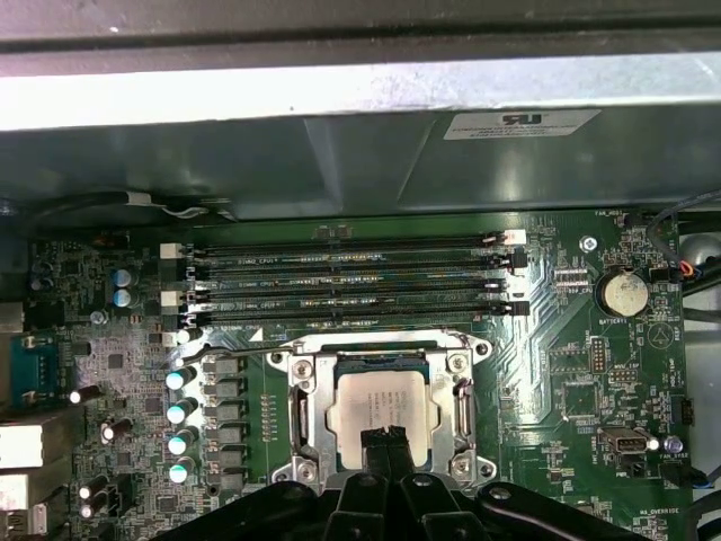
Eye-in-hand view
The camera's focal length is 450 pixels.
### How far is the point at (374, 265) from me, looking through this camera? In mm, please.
It's 205mm away.

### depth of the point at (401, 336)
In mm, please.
Around 205mm.

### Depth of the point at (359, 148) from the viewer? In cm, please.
11.1cm from the camera.

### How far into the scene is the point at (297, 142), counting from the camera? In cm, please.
10.7cm, roughly.

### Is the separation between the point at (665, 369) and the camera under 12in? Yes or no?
Yes.

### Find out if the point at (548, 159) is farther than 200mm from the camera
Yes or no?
No.

